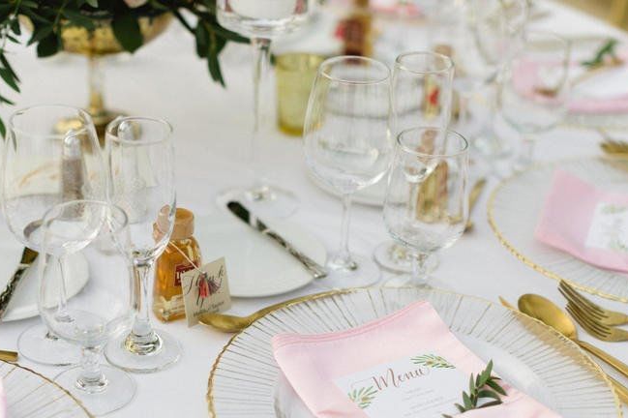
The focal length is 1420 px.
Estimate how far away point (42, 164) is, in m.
1.144
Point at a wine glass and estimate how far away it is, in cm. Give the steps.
Pixel: (44, 188)
Endpoints: (41, 362), (50, 104)
Size in the image = sqrt((50 - 41)^2 + (362 - 104)^2) = 258 px
Actual size: about 20.7 cm
Depth = focal length * actual size / size in the image = 1420 * 20.7 / 258 = 113.9 cm
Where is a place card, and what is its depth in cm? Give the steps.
Pixel: (406, 393)
Endpoints: (346, 396), (467, 387)
Size in the image = sqrt((467 - 346)^2 + (396 - 387)^2) = 121 px
Actual size: about 9.4 cm
Depth = focal length * actual size / size in the image = 1420 * 9.4 / 121 = 110.3 cm
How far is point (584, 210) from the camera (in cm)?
139.1
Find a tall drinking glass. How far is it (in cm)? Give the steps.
Pixel: (145, 229)
Endpoints: (141, 117), (145, 371)
Size in the image = sqrt((145 - 141)^2 + (371 - 117)^2) = 254 px
Actual size: about 19.9 cm
Depth = focal length * actual size / size in the image = 1420 * 19.9 / 254 = 111.3 cm
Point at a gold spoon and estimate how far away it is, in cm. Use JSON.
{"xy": [622, 391], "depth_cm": 114.0}
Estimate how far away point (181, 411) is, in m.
1.096
